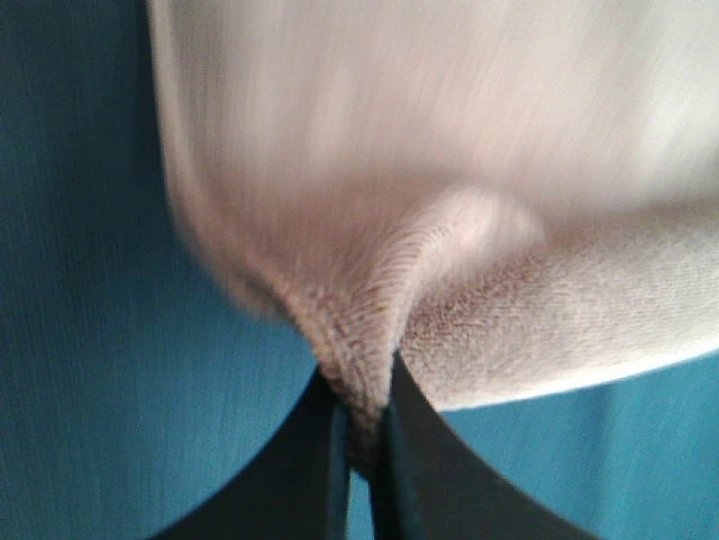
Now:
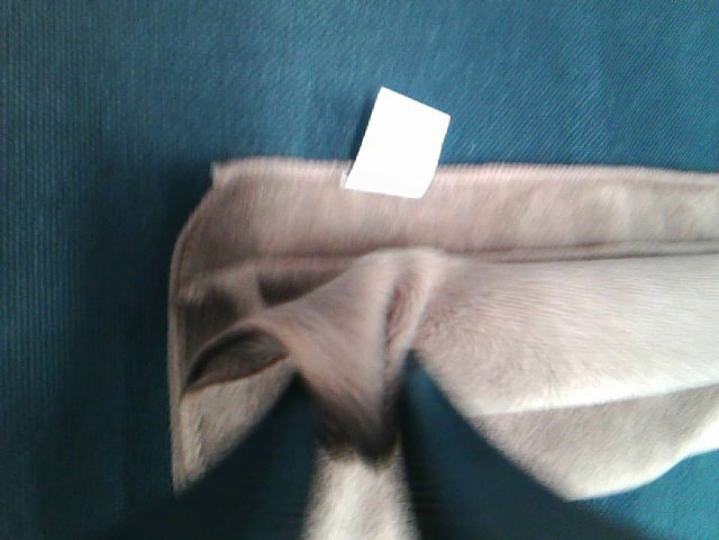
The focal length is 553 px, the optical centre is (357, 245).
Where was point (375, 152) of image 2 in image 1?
out of view
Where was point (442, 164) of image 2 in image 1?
out of view
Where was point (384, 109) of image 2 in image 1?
out of view
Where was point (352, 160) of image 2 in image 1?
out of view
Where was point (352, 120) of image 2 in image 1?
out of view
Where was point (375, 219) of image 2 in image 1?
out of view
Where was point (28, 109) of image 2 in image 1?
out of view
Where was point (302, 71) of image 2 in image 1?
out of view
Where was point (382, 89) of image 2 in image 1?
out of view
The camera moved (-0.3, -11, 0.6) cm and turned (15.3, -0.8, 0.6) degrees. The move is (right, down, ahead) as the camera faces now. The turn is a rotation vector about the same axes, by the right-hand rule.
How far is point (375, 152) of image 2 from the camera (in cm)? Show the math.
Same point in image 1: out of view, so can't triangulate
Depth ≈ 19.4 cm
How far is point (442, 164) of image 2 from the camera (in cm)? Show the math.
Same point in image 1: out of view, so can't triangulate
Depth ≈ 20.9 cm
